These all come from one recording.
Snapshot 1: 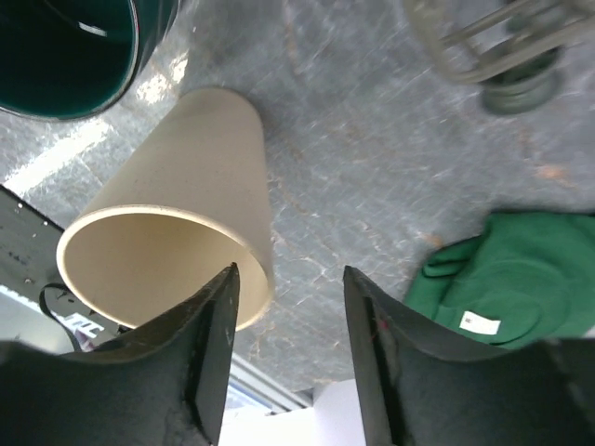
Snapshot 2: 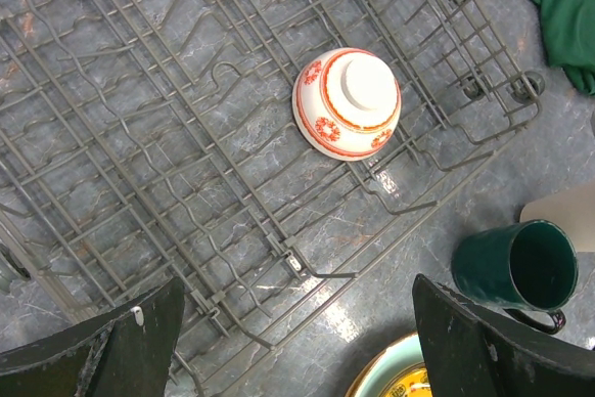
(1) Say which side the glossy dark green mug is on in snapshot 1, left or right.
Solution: left
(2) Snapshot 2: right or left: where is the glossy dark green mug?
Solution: right
